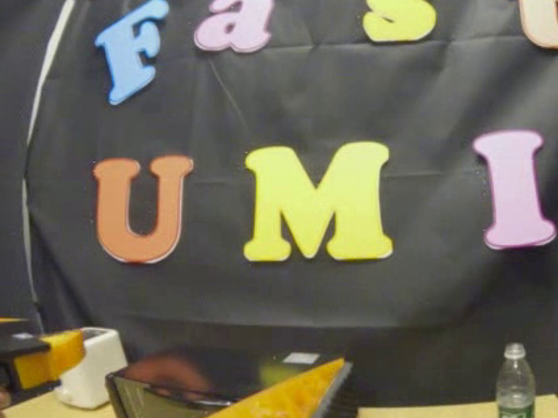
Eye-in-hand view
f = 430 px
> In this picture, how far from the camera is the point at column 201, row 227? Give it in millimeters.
Around 1061 mm.
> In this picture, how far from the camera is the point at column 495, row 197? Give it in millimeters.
Around 855 mm.
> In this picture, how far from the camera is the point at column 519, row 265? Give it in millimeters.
Around 826 mm.
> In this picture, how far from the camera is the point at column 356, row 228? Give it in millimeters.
Around 963 mm.
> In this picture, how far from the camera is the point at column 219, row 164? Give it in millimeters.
Around 1071 mm.
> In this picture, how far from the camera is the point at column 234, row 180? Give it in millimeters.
Around 1061 mm.
